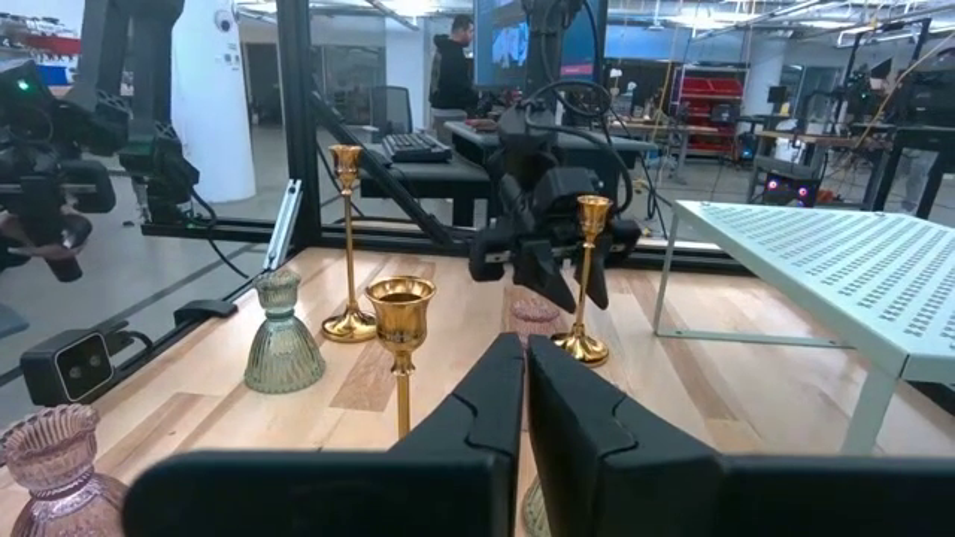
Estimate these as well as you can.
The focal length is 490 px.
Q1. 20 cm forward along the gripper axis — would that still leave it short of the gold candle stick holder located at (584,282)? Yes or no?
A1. yes

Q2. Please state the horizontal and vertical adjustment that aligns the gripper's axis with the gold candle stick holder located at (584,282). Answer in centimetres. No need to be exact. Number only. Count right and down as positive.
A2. [+9, +12]

